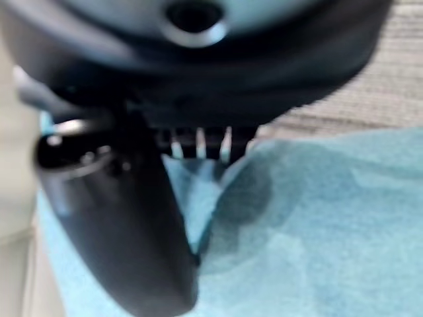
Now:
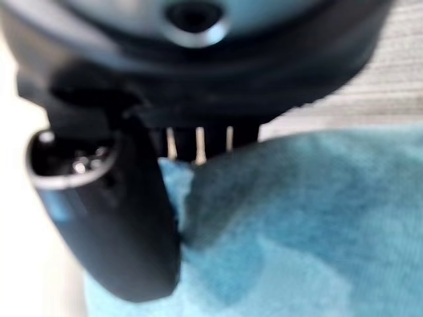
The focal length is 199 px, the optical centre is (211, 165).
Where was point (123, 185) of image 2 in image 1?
on the gripper
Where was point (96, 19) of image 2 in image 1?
on the gripper
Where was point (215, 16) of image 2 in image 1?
on the gripper
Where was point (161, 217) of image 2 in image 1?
on the gripper
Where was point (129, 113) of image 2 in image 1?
on the gripper
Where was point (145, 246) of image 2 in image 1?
on the gripper
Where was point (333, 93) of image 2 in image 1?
on the gripper
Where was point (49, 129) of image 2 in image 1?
on the gripper
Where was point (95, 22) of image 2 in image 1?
on the gripper
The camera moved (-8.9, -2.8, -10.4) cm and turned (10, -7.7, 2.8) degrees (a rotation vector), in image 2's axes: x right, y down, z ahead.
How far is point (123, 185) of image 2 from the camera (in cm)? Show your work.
In image 1: it moves with the camera, so can't triangulate
Estimated depth ≈ 6.4 cm
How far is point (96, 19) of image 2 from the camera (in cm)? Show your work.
In image 1: it moves with the camera, so can't triangulate
Estimated depth ≈ 4.0 cm
